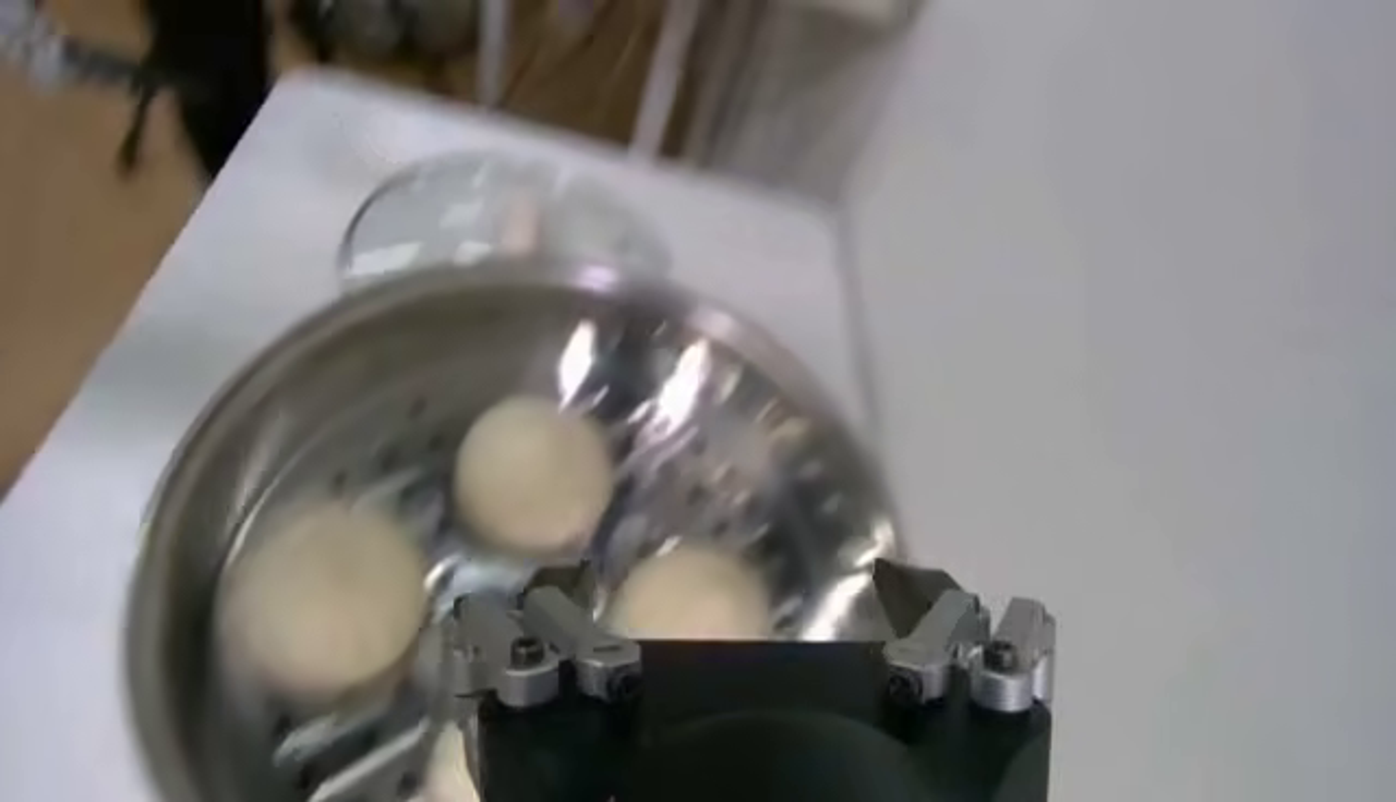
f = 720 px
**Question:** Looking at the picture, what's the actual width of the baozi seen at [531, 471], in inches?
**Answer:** 3.0 inches or so.

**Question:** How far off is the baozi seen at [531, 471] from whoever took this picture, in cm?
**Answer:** 33.2 centimetres, roughly.

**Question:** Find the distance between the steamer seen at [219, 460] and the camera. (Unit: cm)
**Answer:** The steamer seen at [219, 460] sits about 27.3 centimetres away.

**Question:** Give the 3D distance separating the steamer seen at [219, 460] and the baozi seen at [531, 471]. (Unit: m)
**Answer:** approx 0.122 metres

